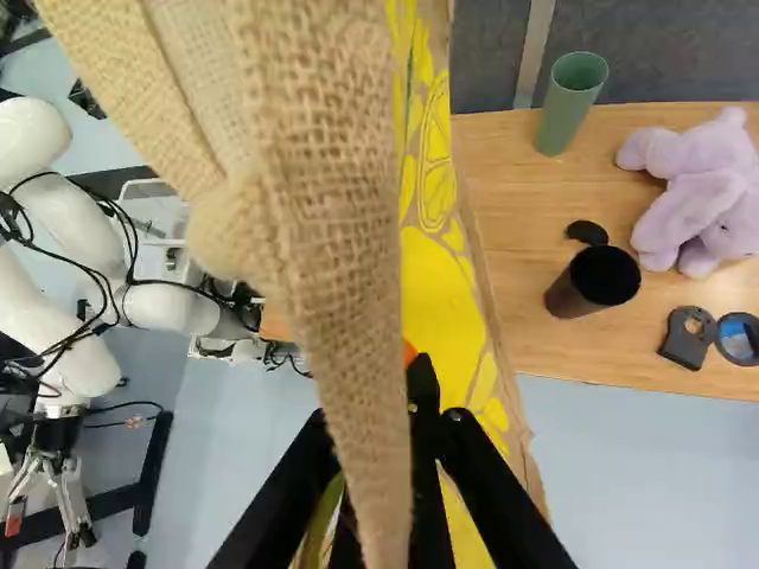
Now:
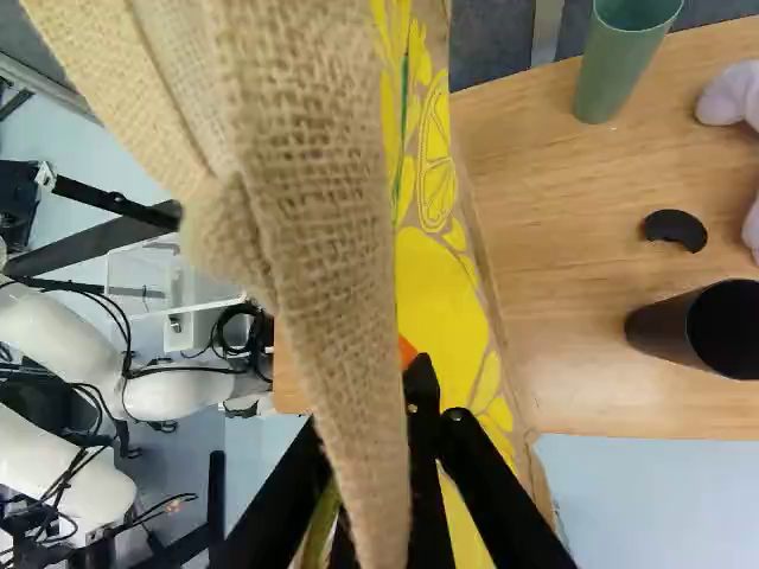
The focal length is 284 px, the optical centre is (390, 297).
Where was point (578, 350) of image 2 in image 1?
[510, 310]
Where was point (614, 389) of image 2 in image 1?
[531, 340]
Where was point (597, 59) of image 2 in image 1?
[550, 107]
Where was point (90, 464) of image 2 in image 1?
[91, 337]
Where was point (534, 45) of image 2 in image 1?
[516, 94]
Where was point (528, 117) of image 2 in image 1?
[503, 143]
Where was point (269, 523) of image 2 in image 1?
on the gripper
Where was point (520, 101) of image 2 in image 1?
[499, 130]
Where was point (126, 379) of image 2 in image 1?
[129, 285]
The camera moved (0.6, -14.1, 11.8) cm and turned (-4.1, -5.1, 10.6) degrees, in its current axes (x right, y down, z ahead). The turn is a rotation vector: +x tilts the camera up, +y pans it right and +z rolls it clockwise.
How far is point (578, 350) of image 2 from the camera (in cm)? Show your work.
Same point in image 1: (510, 310)
Lens distortion: small
Without the rotation = (510, 310) rotated by (4.1, 5.1, -10.6) degrees = (540, 264)
Shift in y = 264 − 350 = -86 px
Pixels from centre = 264 − 297 = -33 px
Depth = (focal length × move down − pixels from centre × move ahead) / shift = (284 × (-14.1) − (-33) × 11.8) / (-86) = (-4004.4 − (-389.4)) / (-86) = -3615 / (-86) = 42.0 cm
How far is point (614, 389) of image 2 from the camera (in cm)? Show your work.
Same point in image 1: (531, 340)
Lens distortion: small
Without the rotation = (531, 340) rotated by (4.1, 5.1, -10.6) degrees = (567, 291)
Shift in y = 291 − 389 = -98 px
Pixels from centre = 291 − 297 = -6 px
Depth = (focal length × move down − pixels from centre × move ahead) / shift = (284 × (-14.1) − (-6) × 11.8) / (-98) = (-4004.4 − (-70.8)) / (-98) = -3933.6 / (-98) = 40.1 cm
